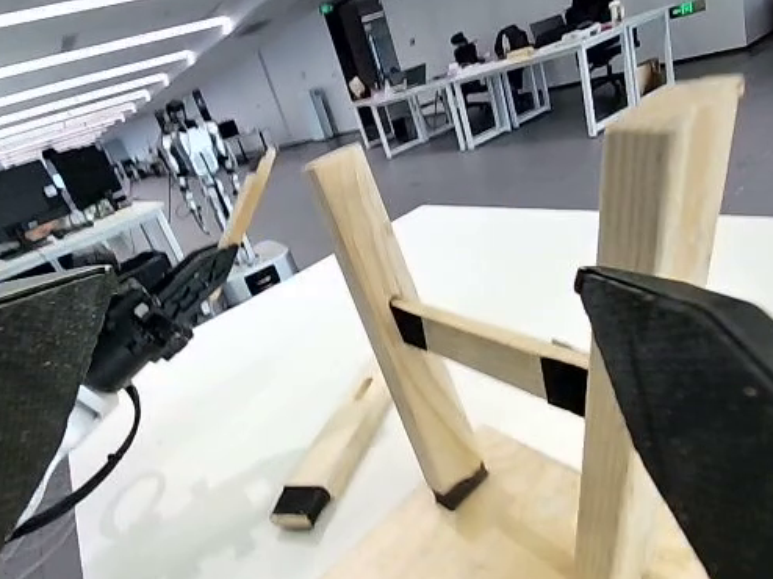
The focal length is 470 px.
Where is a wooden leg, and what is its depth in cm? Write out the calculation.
Location: (366, 249)
Edges: (330, 153), (464, 497)
Span in pixels = √((464 − 330)² + (497 − 153)²) = 369 px
Actual span ≈ 22.4 cm
Depth = focal length × actual span ÷ span in pixels = 470 × 22.4 ÷ 369 = 28.5 cm
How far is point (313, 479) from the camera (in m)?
0.35
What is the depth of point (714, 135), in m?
0.12
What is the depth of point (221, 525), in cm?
36.3
